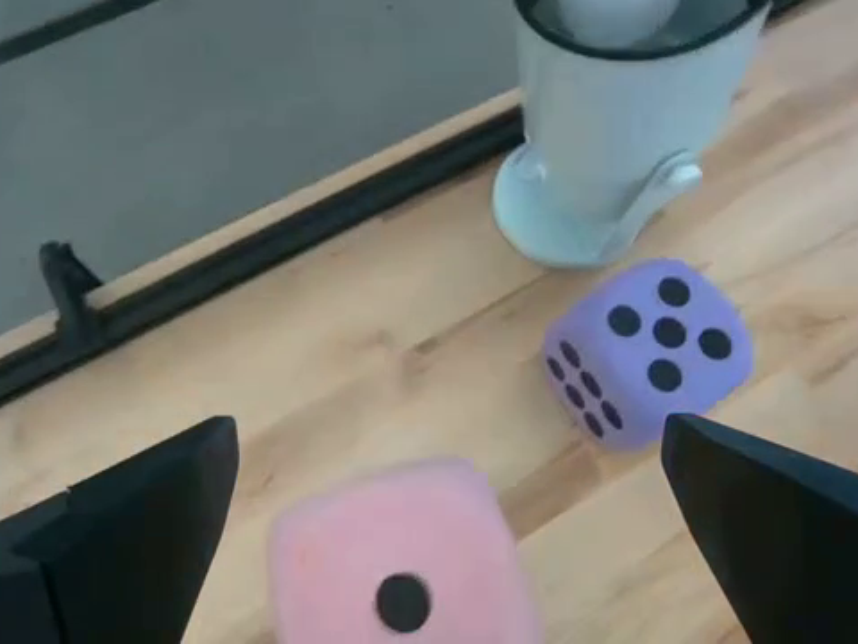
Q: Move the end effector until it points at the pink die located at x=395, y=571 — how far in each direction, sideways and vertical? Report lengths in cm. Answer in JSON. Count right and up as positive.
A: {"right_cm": -1.3, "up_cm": -7.4}
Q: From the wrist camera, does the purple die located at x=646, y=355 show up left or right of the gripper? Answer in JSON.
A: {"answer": "right"}
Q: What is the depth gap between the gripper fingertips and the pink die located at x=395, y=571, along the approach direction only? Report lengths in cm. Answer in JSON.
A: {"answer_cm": 4.3}
